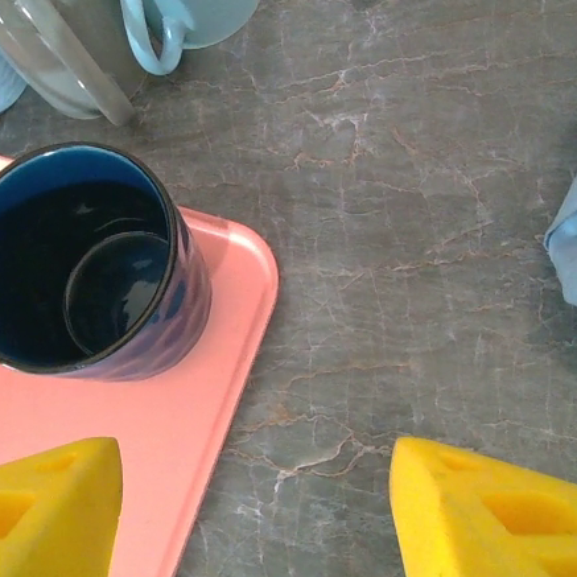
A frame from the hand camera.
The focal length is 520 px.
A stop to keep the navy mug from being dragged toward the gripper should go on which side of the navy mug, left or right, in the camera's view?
right

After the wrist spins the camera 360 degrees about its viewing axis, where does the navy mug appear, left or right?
left

